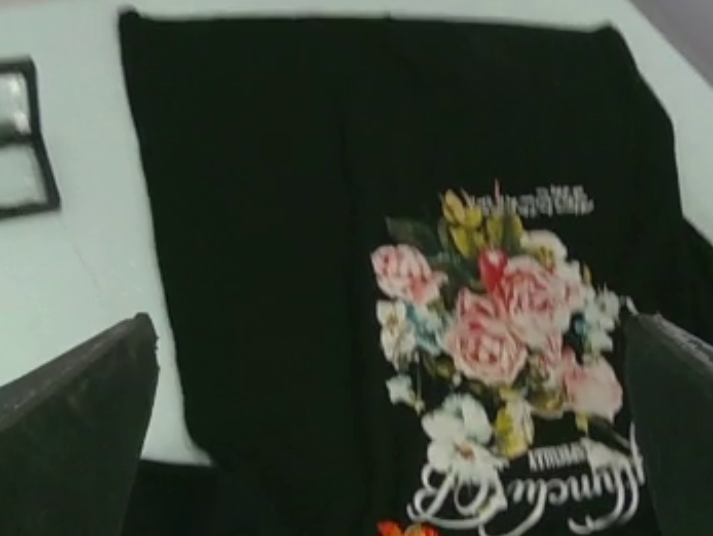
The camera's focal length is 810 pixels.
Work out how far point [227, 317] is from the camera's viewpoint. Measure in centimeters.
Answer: 54.2 centimeters
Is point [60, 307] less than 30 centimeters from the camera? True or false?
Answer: false
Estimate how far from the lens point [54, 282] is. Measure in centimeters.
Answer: 53.1 centimeters
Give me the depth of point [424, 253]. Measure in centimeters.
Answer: 61.1 centimeters
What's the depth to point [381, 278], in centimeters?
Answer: 58.9 centimeters
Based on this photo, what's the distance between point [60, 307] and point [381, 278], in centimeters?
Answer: 21.8 centimeters
